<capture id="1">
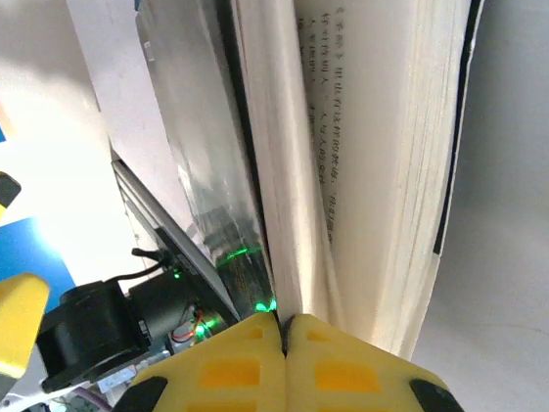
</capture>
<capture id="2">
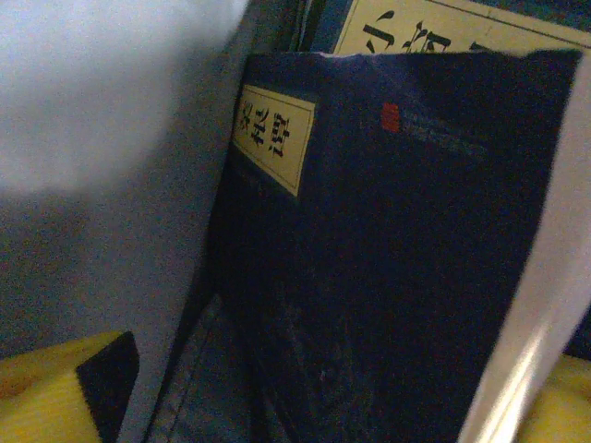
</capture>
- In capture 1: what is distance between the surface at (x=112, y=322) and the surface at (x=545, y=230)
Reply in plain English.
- Approximately 37 centimeters.
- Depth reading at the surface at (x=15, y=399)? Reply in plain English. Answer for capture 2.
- It's roughly 6 centimeters from the lens.
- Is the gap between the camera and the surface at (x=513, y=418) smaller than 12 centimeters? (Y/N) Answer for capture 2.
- Y.
